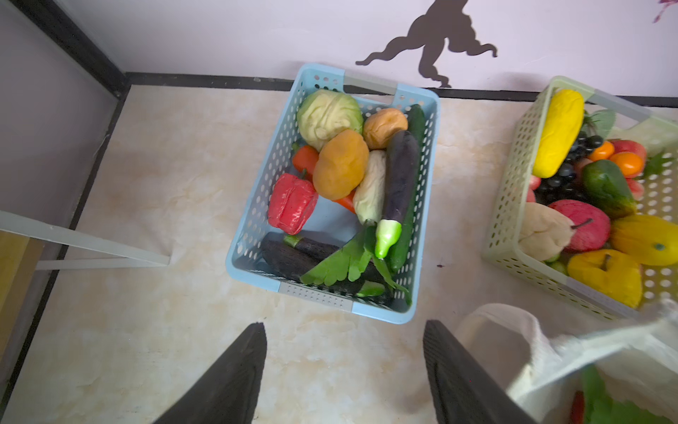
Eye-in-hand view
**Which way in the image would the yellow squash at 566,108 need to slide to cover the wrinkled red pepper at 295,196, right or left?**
left

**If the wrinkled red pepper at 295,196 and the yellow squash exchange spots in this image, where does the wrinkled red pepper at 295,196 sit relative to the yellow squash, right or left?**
right

